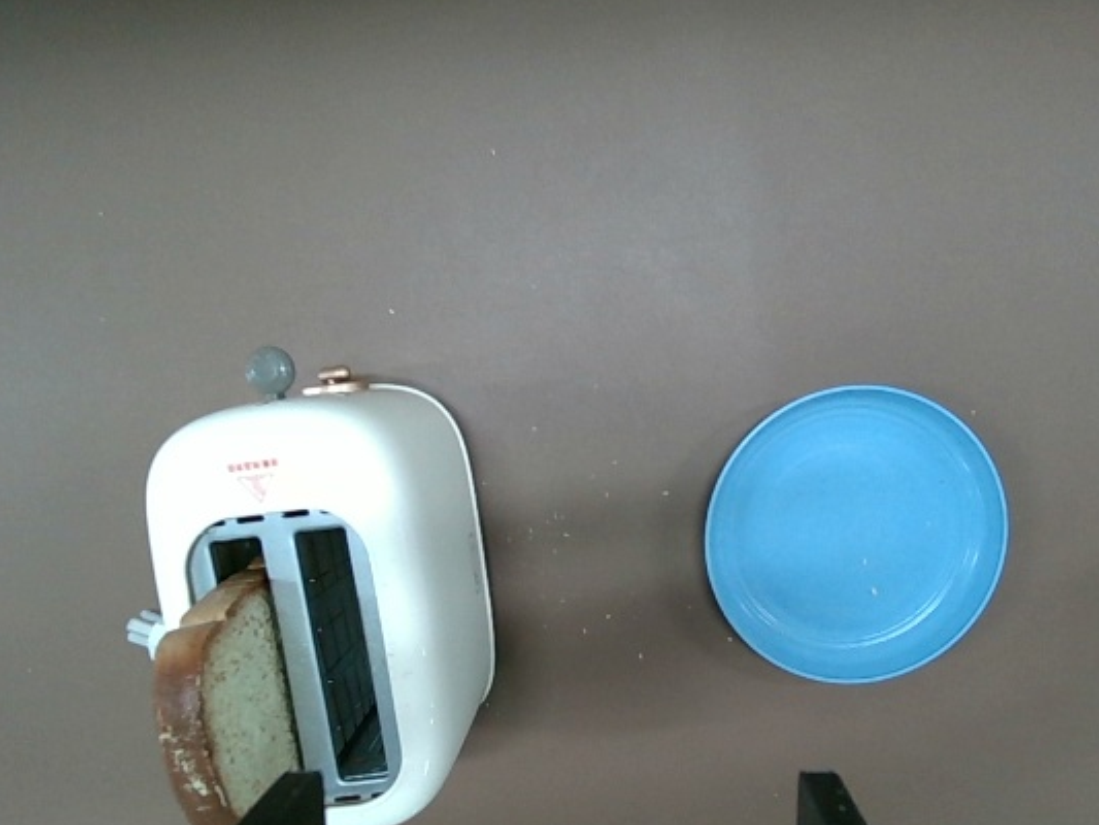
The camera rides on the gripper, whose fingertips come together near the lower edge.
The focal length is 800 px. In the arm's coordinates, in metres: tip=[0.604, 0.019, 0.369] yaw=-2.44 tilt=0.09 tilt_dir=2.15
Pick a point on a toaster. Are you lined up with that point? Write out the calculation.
Toaster: at (341, 485)
Where the gripper would land: (605, 479)
Gap right in the picture ≈ -0.119 m
Gap up in the picture ≈ 0.028 m
Picture right, in the arm's axes = (cos(yaw), sin(yaw)) = (cos(-2.44), sin(-2.44)) = (-0.764, -0.645)
Picture up, in the arm's axes = (-sin(yaw), cos(yaw)) = (0.645, -0.764)
Move = gap right × picture right + gap up × picture up = -0.119 × (-0.764, -0.645) + 0.028 × (0.645, -0.764) = (0.109, 0.055) m
Goal = tip + move = (0.604, 0.019) + (0.109, 0.055) = (0.713, 0.074) m
Distance to move = √(0.109² + 0.055²) = 0.122 m
Lined up (within 0.02 m)? 0.122 ≥ 0.02, so no
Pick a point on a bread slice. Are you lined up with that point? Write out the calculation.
Bread slice: at (221, 681)
Where the gripper would land: (605, 479)
Gap right in the picture ≈ -0.160 m
Gap up in the picture ≈ -0.047 m
Picture right, in the arm's axes = (cos(yaw), sin(yaw)) = (cos(-2.44), sin(-2.44)) = (-0.764, -0.645)
Picture up, in the arm's axes = (-sin(yaw), cos(yaw)) = (0.645, -0.764)
Move = gap right × picture right + gap up × picture up = -0.160 × (-0.764, -0.645) + (-0.047) × (0.645, -0.764) = (0.092, 0.139) m
Goal = tip + move = (0.604, 0.019) + (0.092, 0.139) = (0.696, 0.158) m
Distance to move = √(0.092² + 0.139²) = 0.167 m
Lined up (within 0.02 m)? 0.167 ≥ 0.02, so no
